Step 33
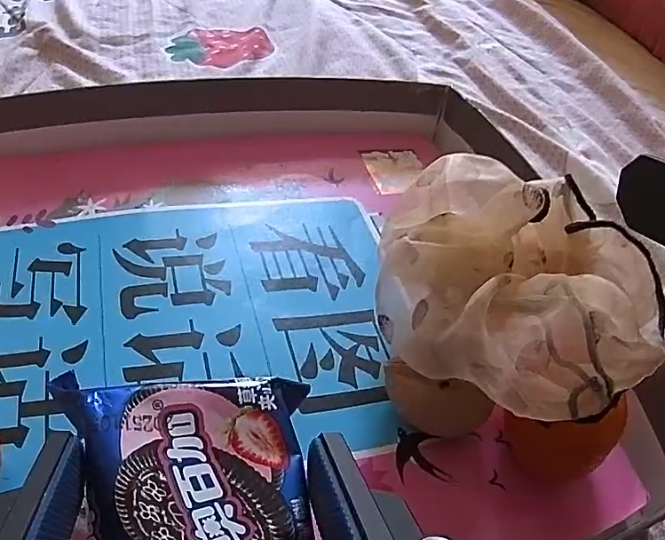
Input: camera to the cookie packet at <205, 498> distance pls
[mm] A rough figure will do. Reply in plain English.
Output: Its depth is about 106mm.
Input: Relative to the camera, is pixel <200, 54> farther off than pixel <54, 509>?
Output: Yes
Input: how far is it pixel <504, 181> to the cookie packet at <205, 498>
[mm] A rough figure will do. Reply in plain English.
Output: Best guess: 114mm.
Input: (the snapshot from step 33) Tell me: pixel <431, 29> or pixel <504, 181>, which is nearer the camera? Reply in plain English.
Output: That would be pixel <504, 181>.
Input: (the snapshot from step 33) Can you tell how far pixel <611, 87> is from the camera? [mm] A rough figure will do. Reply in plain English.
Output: The camera is 394mm from pixel <611, 87>.
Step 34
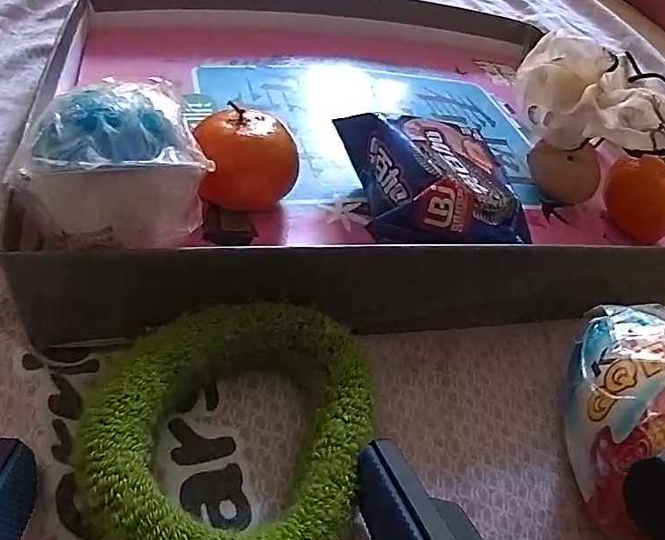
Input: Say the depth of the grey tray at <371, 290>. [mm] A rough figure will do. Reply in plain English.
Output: Looks like 150mm.
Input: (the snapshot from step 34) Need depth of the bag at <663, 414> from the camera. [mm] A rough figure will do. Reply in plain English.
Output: About 114mm from the camera.
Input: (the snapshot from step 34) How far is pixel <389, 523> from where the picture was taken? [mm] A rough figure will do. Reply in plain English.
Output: It's about 97mm away.
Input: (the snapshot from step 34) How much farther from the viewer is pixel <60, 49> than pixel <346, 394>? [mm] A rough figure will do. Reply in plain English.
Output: The gap is 77mm.
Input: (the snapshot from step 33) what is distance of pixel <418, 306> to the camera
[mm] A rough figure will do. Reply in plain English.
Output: 147mm from the camera.
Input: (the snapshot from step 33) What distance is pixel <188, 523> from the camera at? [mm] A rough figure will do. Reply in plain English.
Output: About 101mm.
